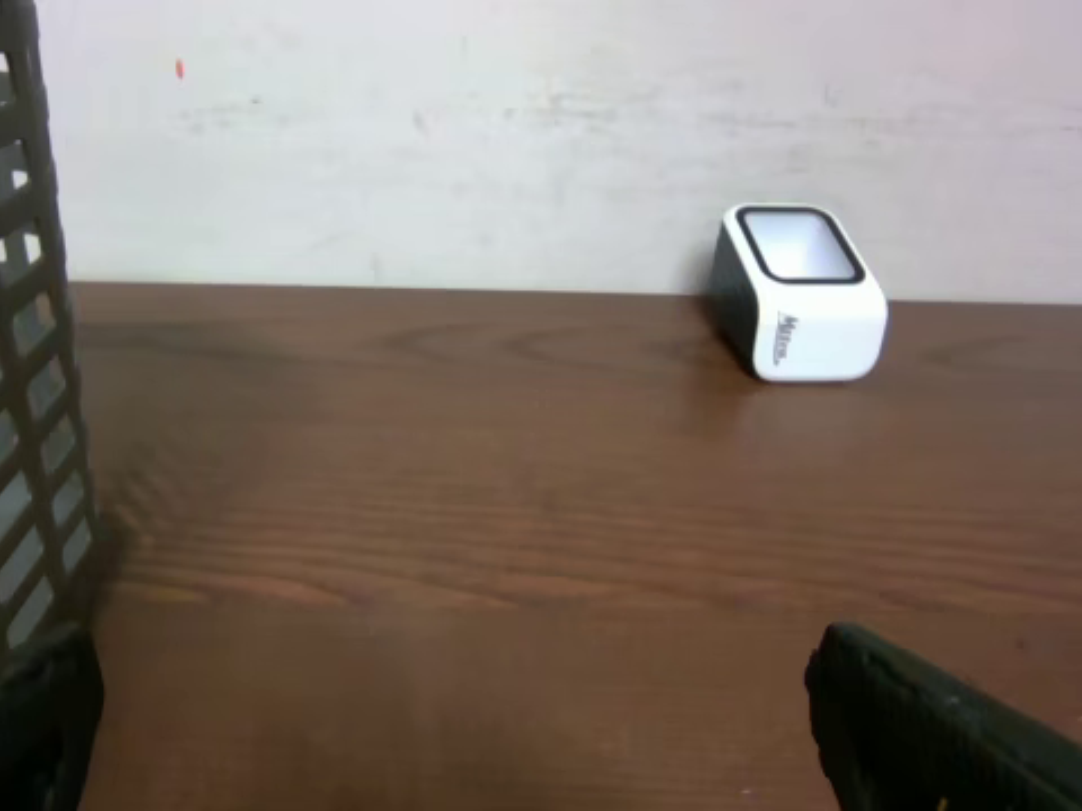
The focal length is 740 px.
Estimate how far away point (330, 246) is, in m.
0.599
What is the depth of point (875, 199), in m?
0.583
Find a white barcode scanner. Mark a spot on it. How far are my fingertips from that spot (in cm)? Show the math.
Where the fingertips would meet: at (444, 666), depth ≈ 9.5 cm
White barcode scanner: at (799, 302), depth ≈ 47.1 cm
Ahead = object depth - fingertip depth = 47.1 - 9.5 = 37.6 cm
Right of the fingertips ≈ 22.6 cm
Down from the fingertips ≈ -10.1 cm
Straight-line distance = sqrt(ahead^2 + right^2 + down^2) = sqrt(37.6^2 + 22.6^2 + (-10.1)^2) = 45.0 cm
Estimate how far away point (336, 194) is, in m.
0.577
